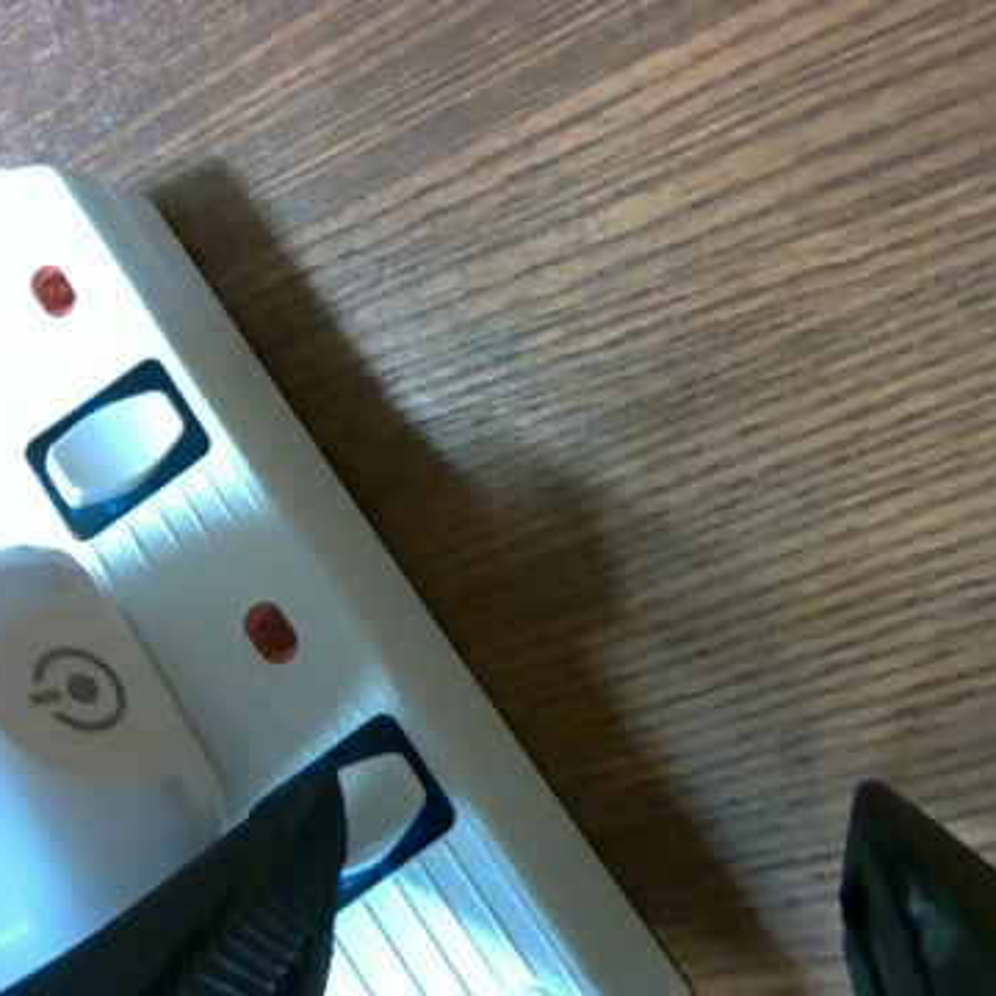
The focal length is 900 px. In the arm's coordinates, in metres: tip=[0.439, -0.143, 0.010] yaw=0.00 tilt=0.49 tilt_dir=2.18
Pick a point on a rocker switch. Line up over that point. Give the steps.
Rocker switch: at (391, 798)
Going straight down, the gripper lands at: (640, 764)
Offset right in the image ≈ -0.025 m
Offset up in the image ≈ -0.001 m
Image right, in the arm's axes = (cos(yaw), sin(yaw)) = (cos(0.00), sin(0.00)) = (1.000, 0.000)
Image up, in the arm's axes = (-sin(yaw), cos(yaw)) = (0.000, 1.000)
Move = offset right × image right + offset up × image up = -0.025 × (1.000, 0.000) + (-0.001) × (0.000, 1.000) = (-0.025, -0.001) m
New position = tip + move = (0.439, -0.143) + (-0.025, -0.001) = (0.414, -0.144) m
Length of the move = √((-0.025)² + (-0.001)²) = 0.025 m
Lined up to begin with (within 0.02 m)? 0.025 ≥ 0.02, so no
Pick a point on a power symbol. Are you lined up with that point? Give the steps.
Power symbol: at (81, 690)
Going straight down, the gripper lands at: (640, 764)
Offset right in the image ≈ -0.051 m
Offset up in the image ≈ 0.014 m
Image right, in the arm's axes = (cos(yaw), sin(yaw)) = (cos(0.00), sin(0.00)) = (1.000, 0.000)
Image up, in the arm's axes = (-sin(yaw), cos(yaw)) = (0.000, 1.000)
Move = offset right × image right + offset up × image up = -0.051 × (1.000, 0.000) + 0.014 × (0.000, 1.000) = (-0.051, 0.014) m
New position = tip + move = (0.439, -0.143) + (-0.051, 0.014) = (0.388, -0.129) m
Length of the move = √((-0.051)² + 0.014²) = 0.053 m
Lined up (within 0.02 m)? 0.053 ≥ 0.02, so no
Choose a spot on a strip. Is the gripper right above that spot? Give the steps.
Strip: at (134, 305)
Going straight down, the gripper lands at: (640, 764)
Offset right in the image ≈ -0.061 m
Offset up in the image ≈ 0.058 m
Image right, in the arm's axes = (cos(yaw), sin(yaw)) = (cos(0.00), sin(0.00)) = (1.000, 0.000)
Image up, in the arm's axes = (-sin(yaw), cos(yaw)) = (0.000, 1.000)
Move = offset right × image right + offset up × image up = -0.061 × (1.000, 0.000) + 0.058 × (0.000, 1.000) = (-0.061, 0.058) m
New position = tip + move = (0.439, -0.143) + (-0.061, 0.058) = (0.378, -0.085) m
Length of the move = √((-0.061)² + 0.058²) = 0.084 m
Lined up (within 0.02 m)? 0.084 ≥ 0.02, so no
